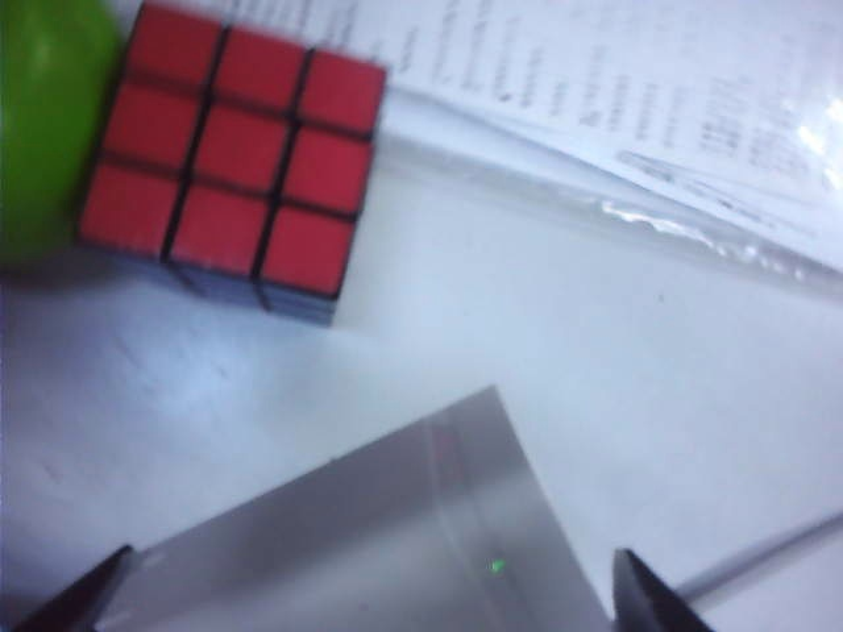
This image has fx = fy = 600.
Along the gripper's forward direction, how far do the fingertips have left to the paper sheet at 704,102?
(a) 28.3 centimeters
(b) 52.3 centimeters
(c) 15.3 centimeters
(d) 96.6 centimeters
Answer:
(c)
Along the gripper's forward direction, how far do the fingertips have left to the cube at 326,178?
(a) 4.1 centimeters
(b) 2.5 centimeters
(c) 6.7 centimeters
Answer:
(c)
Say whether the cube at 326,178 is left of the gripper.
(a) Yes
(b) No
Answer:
(a)
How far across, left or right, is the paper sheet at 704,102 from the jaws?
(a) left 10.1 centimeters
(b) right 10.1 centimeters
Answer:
(b)
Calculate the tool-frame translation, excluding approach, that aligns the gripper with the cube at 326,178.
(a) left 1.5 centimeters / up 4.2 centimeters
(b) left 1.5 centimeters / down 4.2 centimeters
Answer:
(a)
